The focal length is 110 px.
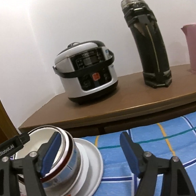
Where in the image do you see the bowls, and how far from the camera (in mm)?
[65,153], 122 mm

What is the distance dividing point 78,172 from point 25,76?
21.69 inches

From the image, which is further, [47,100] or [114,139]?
[47,100]

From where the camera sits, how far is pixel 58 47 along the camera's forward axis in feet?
1.949

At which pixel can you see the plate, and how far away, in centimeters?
(92, 158), 18.6 centimeters

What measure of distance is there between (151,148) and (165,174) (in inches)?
4.85

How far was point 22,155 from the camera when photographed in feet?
0.456

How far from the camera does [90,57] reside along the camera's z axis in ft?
0.991

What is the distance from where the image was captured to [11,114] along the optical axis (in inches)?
13.38

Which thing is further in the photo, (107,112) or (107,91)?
(107,91)

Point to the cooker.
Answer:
[87,72]

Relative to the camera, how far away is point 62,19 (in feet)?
1.695

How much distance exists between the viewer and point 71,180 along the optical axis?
11.7cm

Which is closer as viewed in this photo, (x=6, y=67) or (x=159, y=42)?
(x=159, y=42)

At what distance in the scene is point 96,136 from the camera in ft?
0.858

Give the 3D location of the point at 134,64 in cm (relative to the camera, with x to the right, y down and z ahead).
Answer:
(22.3, -20.2, 58.1)

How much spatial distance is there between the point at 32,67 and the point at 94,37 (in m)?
0.416

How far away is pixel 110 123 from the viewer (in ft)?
0.923

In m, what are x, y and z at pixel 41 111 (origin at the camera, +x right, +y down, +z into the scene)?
(-0.284, 0.065, 0.464)

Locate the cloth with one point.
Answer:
[177, 143]
